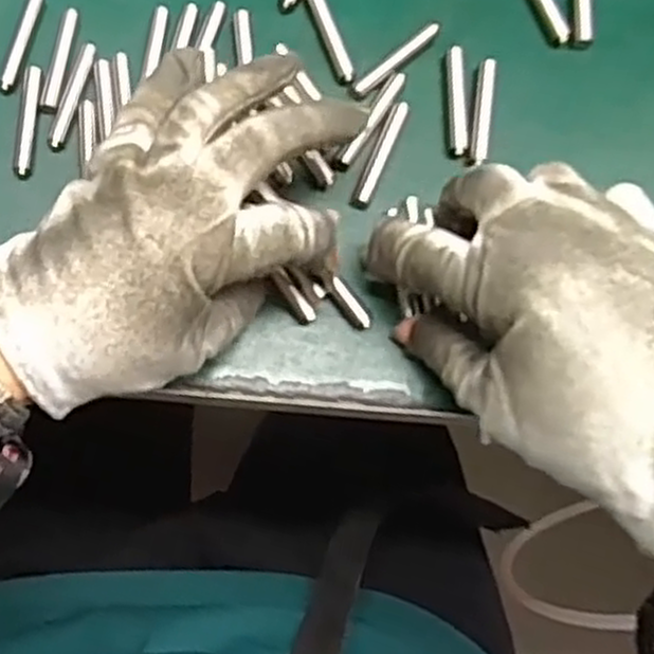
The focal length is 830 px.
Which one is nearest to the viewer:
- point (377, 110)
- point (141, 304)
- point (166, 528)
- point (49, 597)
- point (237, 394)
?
point (141, 304)

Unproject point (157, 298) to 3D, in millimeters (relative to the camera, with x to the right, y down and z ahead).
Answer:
(-55, -9, 260)

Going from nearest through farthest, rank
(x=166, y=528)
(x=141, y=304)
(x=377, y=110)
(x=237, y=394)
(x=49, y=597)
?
1. (x=141, y=304)
2. (x=237, y=394)
3. (x=377, y=110)
4. (x=49, y=597)
5. (x=166, y=528)

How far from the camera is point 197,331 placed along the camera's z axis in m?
0.277

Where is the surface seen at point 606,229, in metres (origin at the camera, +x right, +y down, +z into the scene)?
(0.088, -0.033, 0.286)

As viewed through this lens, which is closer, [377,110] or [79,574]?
[377,110]

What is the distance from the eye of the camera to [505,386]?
0.278 m

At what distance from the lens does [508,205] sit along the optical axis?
0.288 metres

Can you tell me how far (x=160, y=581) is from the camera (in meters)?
0.440

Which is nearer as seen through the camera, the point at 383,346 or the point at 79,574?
the point at 383,346

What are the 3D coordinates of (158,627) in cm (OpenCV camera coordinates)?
(-8.2, 14.1, 40.0)

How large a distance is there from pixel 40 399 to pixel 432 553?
319mm

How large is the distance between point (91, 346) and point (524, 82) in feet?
0.722

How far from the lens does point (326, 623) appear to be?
411 mm

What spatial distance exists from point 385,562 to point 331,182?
23.7cm

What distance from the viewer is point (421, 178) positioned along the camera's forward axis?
13.68 inches

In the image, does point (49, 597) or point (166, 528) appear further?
point (166, 528)

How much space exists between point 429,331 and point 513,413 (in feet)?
0.151

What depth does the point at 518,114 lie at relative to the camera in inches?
14.18

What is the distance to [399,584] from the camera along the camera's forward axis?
48.2 cm

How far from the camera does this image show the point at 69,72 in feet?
1.094

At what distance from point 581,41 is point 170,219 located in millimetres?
212

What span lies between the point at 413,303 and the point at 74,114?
0.514 ft
